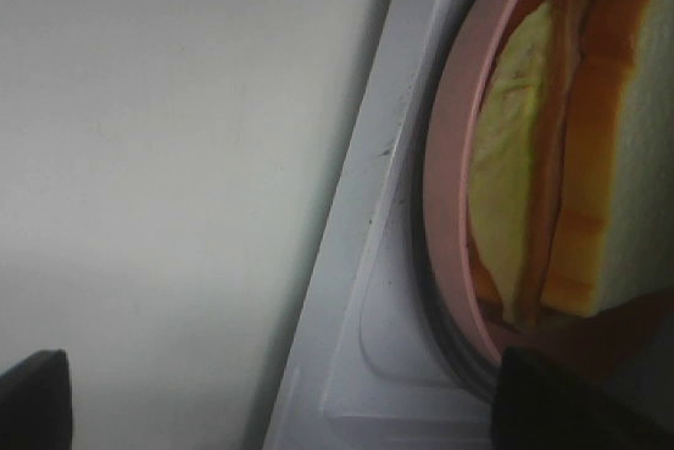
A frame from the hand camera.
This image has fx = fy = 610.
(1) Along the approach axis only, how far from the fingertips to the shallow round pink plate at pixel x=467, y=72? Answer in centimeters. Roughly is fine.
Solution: About 13 centimeters.
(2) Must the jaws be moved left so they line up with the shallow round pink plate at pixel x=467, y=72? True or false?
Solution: False.
